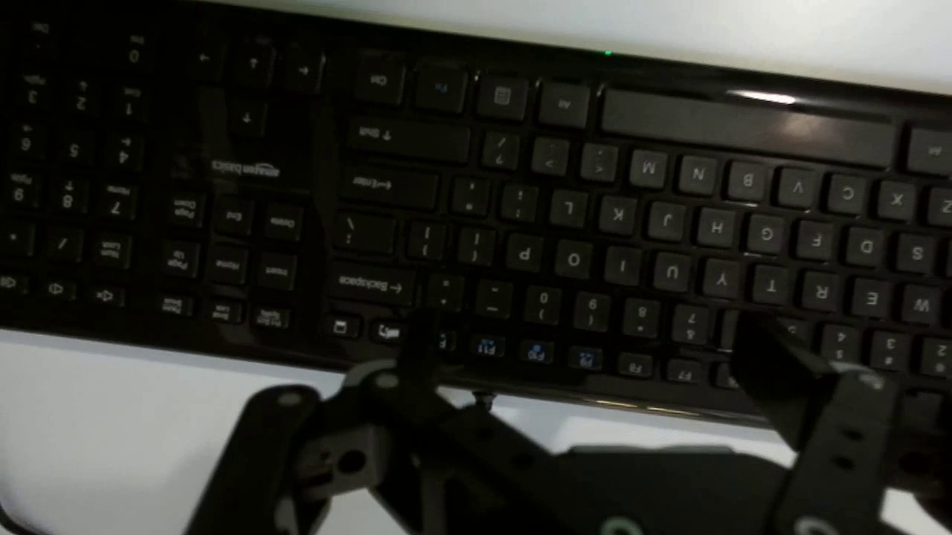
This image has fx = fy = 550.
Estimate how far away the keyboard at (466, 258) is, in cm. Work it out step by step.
Physical size ≈ 13.4 cm
Endpoints: (452, 384), (493, 40)
Size in pixels = sqrt((493 - 452)^2 + (384 - 40)^2) = 346 px
Depth = focal length * physical size / size in pixels = 550 * 13.4 / 346 = 21.3 cm
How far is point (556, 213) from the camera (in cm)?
20.7
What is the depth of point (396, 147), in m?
0.208
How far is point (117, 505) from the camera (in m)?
0.237
